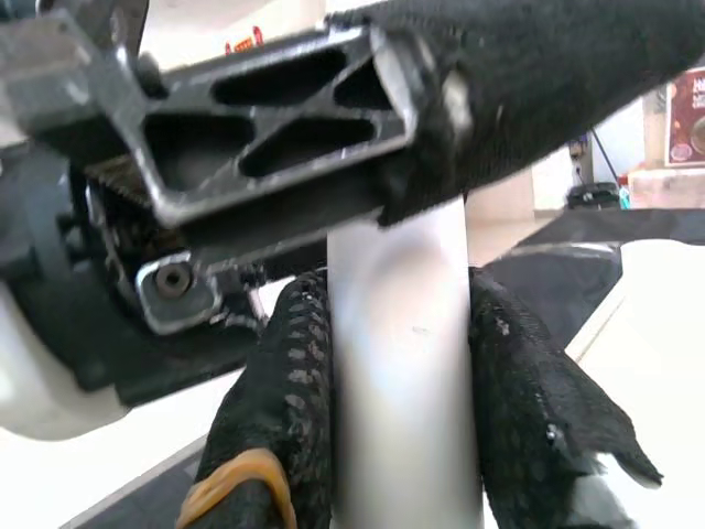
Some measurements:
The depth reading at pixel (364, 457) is 2.8 inches.
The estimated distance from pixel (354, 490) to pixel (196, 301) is 1.8 inches.
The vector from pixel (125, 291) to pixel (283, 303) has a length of 1.3 inches.
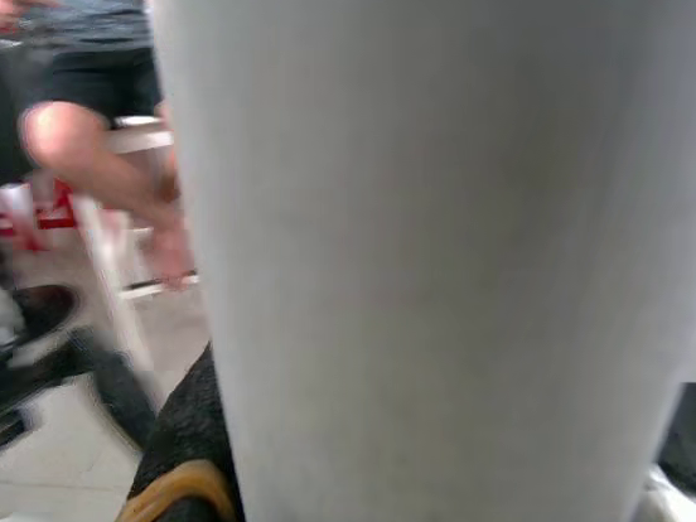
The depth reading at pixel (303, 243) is 2.0 inches.
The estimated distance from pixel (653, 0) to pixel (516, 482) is 1.9 inches.
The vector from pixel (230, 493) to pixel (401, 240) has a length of 1.6 inches.
